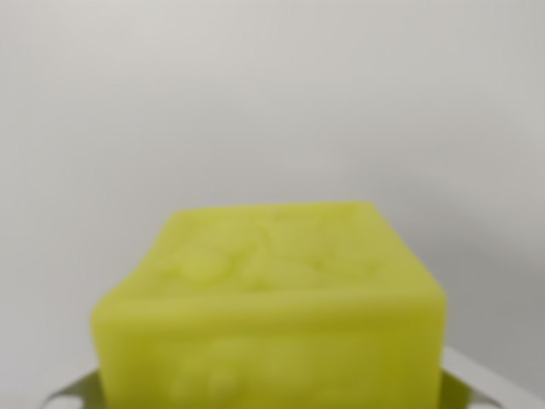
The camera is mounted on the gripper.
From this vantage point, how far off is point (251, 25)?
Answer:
20.5 cm
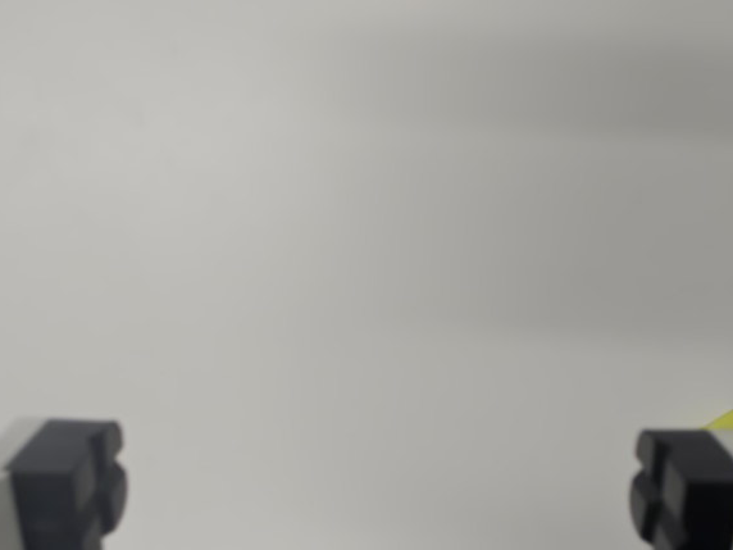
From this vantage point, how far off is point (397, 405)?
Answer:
46.2 cm
